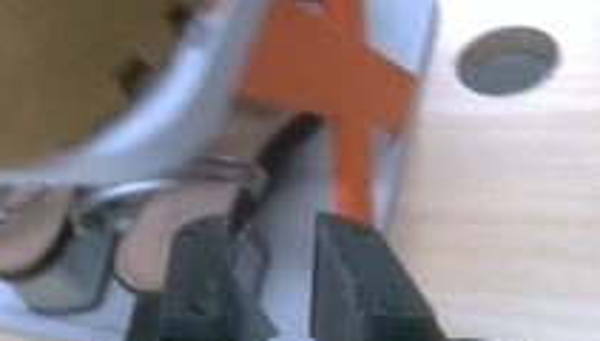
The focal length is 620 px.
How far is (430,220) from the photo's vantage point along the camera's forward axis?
30.3 centimetres

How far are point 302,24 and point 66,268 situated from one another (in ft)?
0.60

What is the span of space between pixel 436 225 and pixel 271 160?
9.5 centimetres

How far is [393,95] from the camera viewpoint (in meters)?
0.30

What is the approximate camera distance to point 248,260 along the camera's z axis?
0.943ft

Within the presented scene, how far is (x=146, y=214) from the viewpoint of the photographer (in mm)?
277

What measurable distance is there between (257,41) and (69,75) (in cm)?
6.2

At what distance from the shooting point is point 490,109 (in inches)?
13.06

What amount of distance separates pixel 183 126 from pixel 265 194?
0.19 m

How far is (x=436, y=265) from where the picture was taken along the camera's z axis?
0.29m

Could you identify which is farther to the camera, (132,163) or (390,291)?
(132,163)

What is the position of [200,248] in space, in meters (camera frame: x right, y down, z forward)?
(-0.015, 0.012, 0.094)

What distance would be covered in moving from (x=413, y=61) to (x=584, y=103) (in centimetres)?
8.7

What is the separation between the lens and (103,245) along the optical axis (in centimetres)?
32.6

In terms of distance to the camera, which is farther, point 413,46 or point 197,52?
point 413,46

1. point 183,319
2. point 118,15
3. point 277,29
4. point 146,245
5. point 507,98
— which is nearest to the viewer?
point 183,319

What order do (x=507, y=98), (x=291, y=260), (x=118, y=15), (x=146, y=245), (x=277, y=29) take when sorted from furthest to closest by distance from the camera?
(x=507, y=98)
(x=291, y=260)
(x=146, y=245)
(x=277, y=29)
(x=118, y=15)

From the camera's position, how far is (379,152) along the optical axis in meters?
0.32

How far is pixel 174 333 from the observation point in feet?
0.24

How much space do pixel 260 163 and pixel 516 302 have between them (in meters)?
0.13

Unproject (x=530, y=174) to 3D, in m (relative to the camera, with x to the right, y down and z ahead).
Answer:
(0.104, 0.003, 0.302)

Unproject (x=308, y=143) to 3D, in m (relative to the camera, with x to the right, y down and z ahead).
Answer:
(0.004, -0.014, 0.343)

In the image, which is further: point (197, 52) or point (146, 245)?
point (146, 245)
